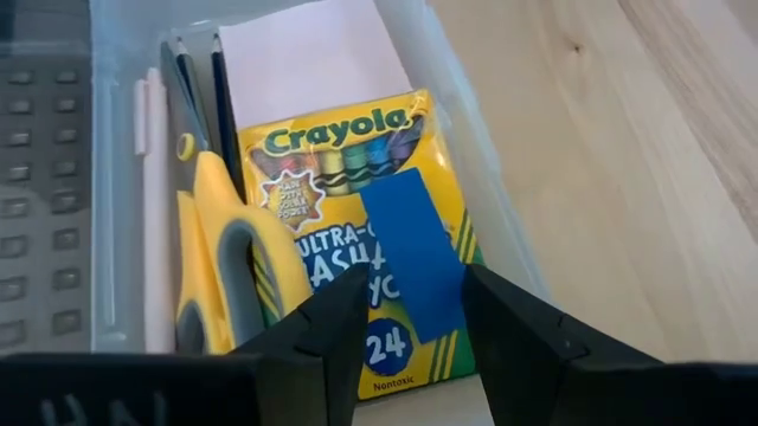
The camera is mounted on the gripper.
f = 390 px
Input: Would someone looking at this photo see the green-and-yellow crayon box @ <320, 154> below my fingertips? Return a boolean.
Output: False.
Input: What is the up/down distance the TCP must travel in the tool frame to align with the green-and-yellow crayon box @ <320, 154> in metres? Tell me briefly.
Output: Offset is 0.033m up.
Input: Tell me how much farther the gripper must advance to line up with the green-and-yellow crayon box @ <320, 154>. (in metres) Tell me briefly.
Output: I'd say 0.019m.
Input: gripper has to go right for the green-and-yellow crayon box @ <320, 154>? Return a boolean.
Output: False
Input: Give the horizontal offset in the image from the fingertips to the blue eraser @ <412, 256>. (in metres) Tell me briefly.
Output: It's 0.002m left.
